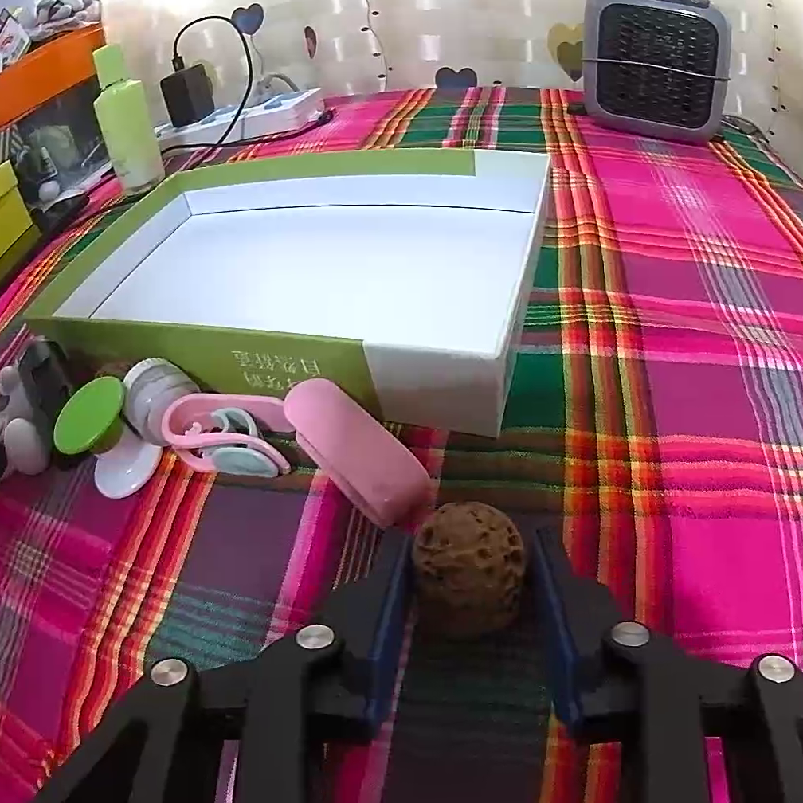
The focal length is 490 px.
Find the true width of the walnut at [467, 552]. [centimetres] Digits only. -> 2.5
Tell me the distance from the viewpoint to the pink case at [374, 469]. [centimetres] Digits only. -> 12.4
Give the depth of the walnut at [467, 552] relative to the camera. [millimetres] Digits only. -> 105
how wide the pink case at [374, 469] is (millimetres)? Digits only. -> 19
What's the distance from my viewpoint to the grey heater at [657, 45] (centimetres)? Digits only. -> 26.9
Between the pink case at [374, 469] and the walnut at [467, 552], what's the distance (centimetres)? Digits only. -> 3.5
